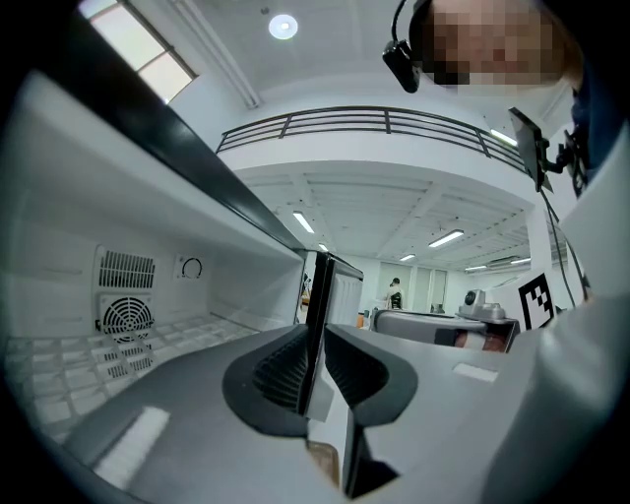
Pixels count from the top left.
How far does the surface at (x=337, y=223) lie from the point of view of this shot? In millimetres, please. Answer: Its depth is about 3779 millimetres.
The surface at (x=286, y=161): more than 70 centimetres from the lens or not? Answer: yes
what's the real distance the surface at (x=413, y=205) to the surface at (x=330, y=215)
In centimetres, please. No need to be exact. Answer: The distance is about 178 centimetres.
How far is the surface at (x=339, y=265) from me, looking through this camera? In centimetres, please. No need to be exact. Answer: I'd estimate 31 centimetres.
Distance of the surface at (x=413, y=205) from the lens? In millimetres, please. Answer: Roughly 2226 millimetres from the viewpoint.
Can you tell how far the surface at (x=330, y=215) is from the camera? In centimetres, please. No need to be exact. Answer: I'd say 338 centimetres.
